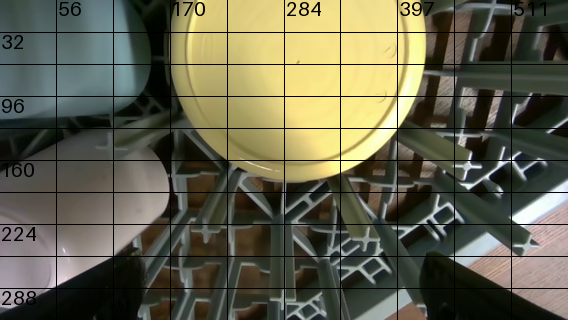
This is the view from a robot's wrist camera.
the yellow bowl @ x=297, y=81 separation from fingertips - 6.6 centimeters.
